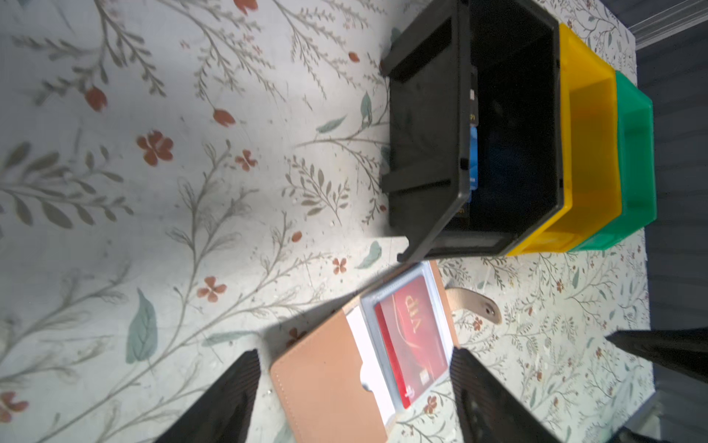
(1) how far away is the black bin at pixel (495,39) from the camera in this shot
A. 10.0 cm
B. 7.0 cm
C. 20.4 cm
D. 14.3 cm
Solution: C. 20.4 cm
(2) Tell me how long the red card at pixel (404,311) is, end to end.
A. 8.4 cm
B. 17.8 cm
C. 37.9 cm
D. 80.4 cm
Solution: A. 8.4 cm
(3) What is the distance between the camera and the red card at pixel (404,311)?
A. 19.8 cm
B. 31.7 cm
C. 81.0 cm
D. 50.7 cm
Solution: A. 19.8 cm
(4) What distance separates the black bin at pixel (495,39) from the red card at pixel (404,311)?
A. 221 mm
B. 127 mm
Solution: A. 221 mm
